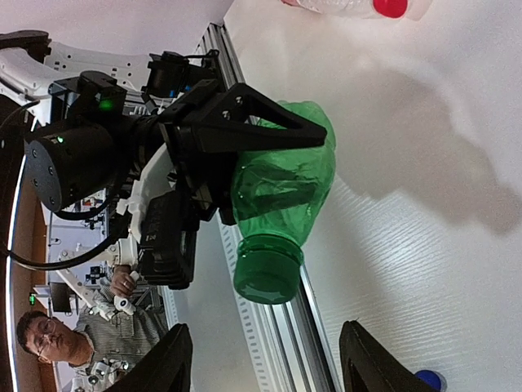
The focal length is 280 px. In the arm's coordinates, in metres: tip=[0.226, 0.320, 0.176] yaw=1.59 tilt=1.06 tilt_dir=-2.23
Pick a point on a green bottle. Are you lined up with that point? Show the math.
Green bottle: pixel (285, 188)
Where the gripper would land if it went straight down: (432, 274)
Gap right in the image: about -0.032 m
Gap up in the image: about 0.065 m
Image right, in the arm's axes = (cos(yaw), sin(yaw)) = (cos(1.59), sin(1.59)) = (-0.019, 1.000)
Image up, in the arm's axes = (-sin(yaw), cos(yaw)) = (-1.000, -0.019)
Move = gap right * image right + gap up * image up = -0.032 * (-0.019, 1.000) + 0.065 * (-1.000, -0.019) = (-0.064, -0.033) m
Target = tip + move = (0.226, 0.320) + (-0.064, -0.033) = (0.162, 0.287) m
Distance to move = sqrt((-0.064)^2 + (-0.033)^2) = 0.072 m
Lined up (within 0.02 m)? 0.072 >= 0.02, so no
